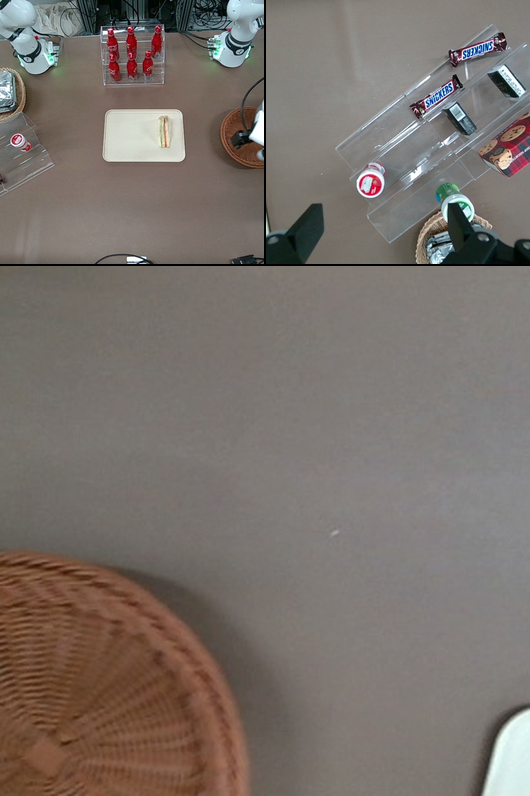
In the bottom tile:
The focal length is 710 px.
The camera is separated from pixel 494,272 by 475mm.
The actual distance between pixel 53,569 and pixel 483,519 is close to 285mm.
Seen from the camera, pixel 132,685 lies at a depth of 488mm.
